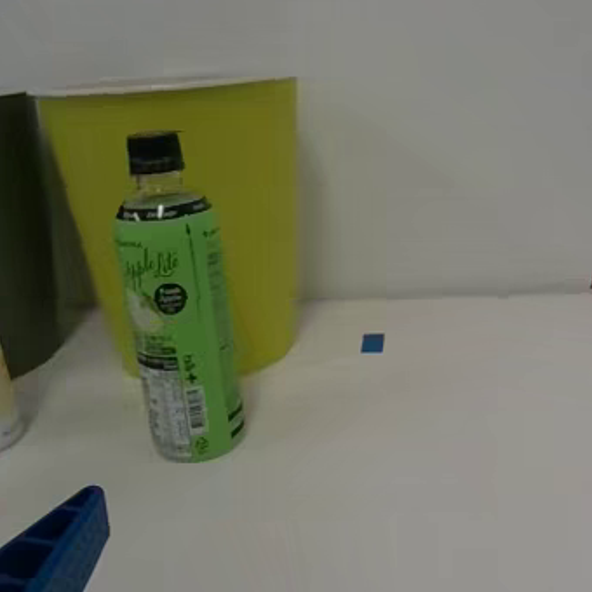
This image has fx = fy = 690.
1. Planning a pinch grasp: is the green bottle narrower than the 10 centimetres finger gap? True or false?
True.
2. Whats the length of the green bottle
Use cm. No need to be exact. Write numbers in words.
Twenty-one centimetres.
